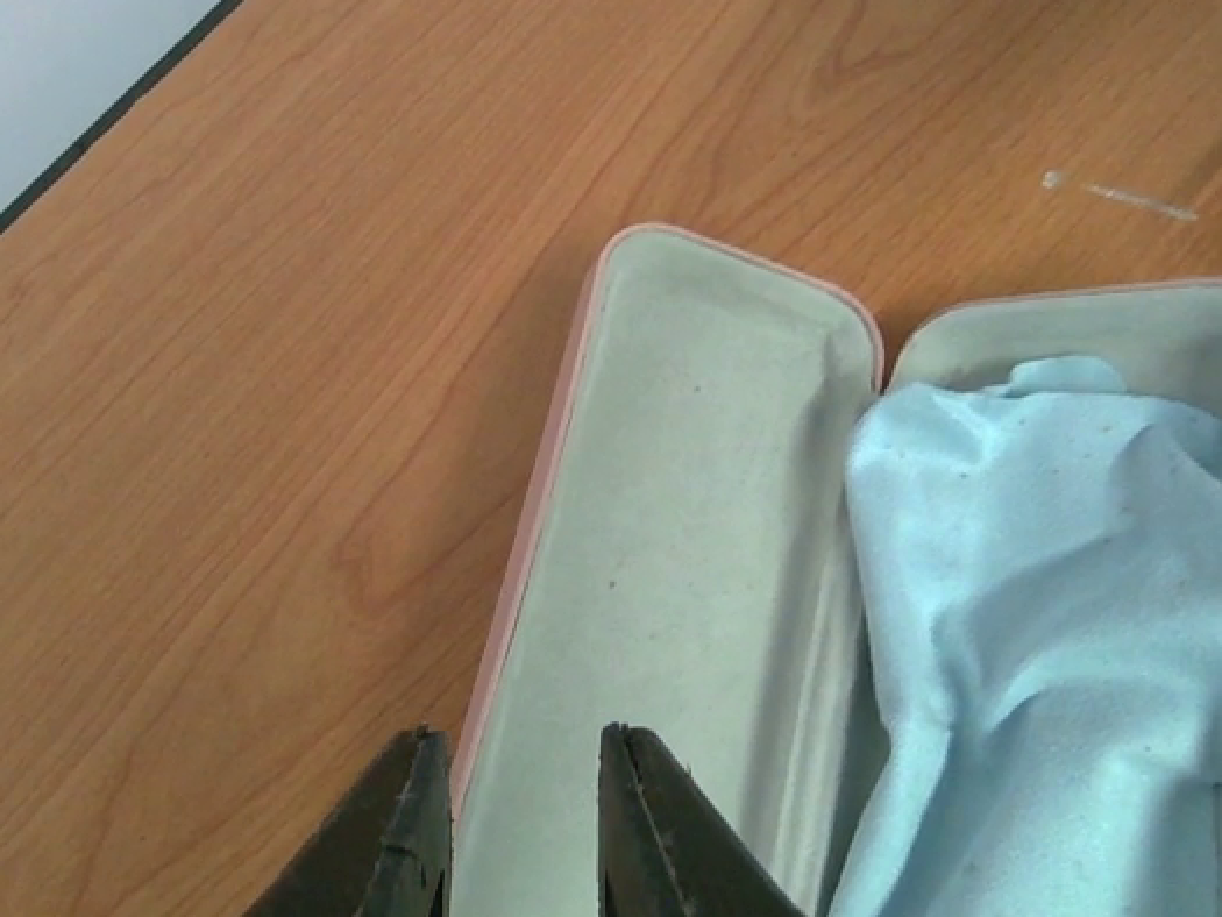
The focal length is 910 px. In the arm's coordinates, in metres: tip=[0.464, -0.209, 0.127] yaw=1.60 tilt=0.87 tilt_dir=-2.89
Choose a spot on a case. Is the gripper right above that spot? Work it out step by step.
Case: pixel (680, 596)
Going straight down, the gripper lands at: (659, 817)
Gap right in the picture: about 0.010 m
Gap up in the picture: about 0.043 m
Picture right, in the arm's axes = (cos(yaw), sin(yaw)) = (cos(1.60), sin(1.60)) = (-0.029, 1.000)
Picture up, in the arm's axes = (-sin(yaw), cos(yaw)) = (-1.000, -0.029)
Move = gap right * picture right + gap up * picture up = 0.010 * (-0.029, 1.000) + 0.043 * (-1.000, -0.029) = (-0.043, 0.009) m
New position = tip + move = (0.464, -0.209) + (-0.043, 0.009) = (0.421, -0.200) m
Distance to move = sqrt((-0.043)^2 + 0.009^2) = 0.044 m
Lined up (within 0.02 m)? 0.044 >= 0.02, so no
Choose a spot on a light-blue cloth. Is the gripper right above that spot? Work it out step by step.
Light-blue cloth: pixel (1057, 531)
Going straight down, the gripper lands at: (659, 817)
Gap right in the picture: about 0.083 m
Gap up in the picture: about 0.050 m
Picture right, in the arm's axes = (cos(yaw), sin(yaw)) = (cos(1.60), sin(1.60)) = (-0.029, 1.000)
Picture up, in the arm's axes = (-sin(yaw), cos(yaw)) = (-1.000, -0.029)
Move = gap right * picture right + gap up * picture up = 0.083 * (-0.029, 1.000) + 0.050 * (-1.000, -0.029) = (-0.052, 0.082) m
New position = tip + move = (0.464, -0.209) + (-0.052, 0.082) = (0.412, -0.127) m
Distance to move = sqrt((-0.052)^2 + 0.082^2) = 0.097 m
Lined up (within 0.02 m)? 0.097 >= 0.02, so no
